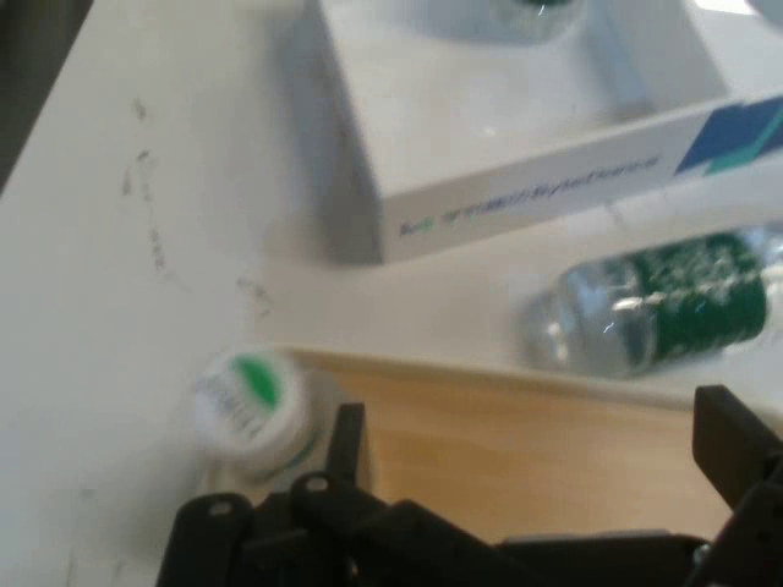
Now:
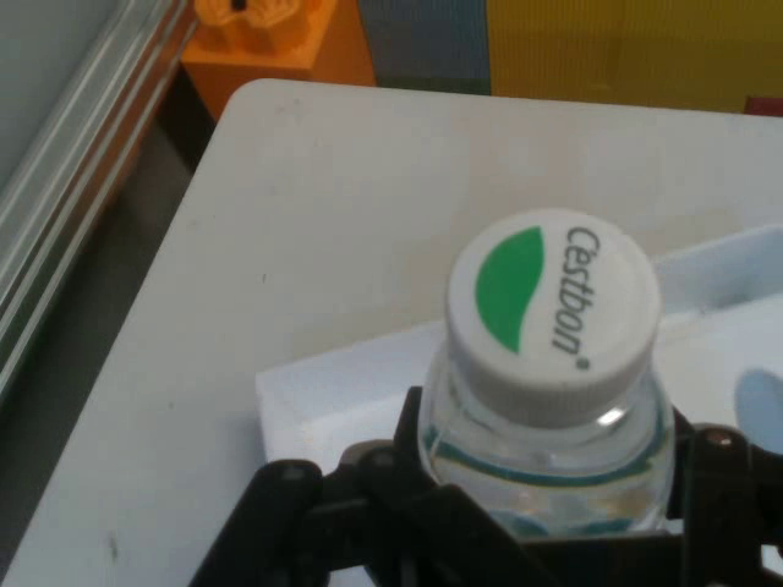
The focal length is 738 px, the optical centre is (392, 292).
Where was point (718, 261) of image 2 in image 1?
out of view
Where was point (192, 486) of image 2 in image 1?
[210, 59]
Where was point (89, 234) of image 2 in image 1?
out of view
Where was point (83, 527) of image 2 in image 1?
[105, 91]
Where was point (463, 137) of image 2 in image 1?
out of view
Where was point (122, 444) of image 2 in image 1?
[135, 25]
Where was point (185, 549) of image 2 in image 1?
[209, 108]
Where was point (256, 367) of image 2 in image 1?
out of view
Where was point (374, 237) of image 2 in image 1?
out of view
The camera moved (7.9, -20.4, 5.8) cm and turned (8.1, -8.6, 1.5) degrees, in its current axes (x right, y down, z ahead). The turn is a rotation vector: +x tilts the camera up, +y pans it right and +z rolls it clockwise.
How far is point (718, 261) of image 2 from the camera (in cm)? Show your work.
In image 1: out of view, so can't triangulate
Depth ≈ 43.1 cm
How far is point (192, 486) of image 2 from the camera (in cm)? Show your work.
In image 1: (210, 59)
Lens distortion: small
With the camera's turn undone = (210, 59) rotated by (-8.1, 8.6, -1.5) degrees = (324, 177)
Shift in y = 177 - 486 = -309 px
Pixels from centre = 177 - 292 = -115 px
Depth = (focal length * move down - pixels from centre * move ahead) / shift = (738 * (-20.4) - (-115) * 5.8) / (-309) = (-15055.2 - (-667)) / (-309) = -14388.2 / (-309) = 46.6 cm
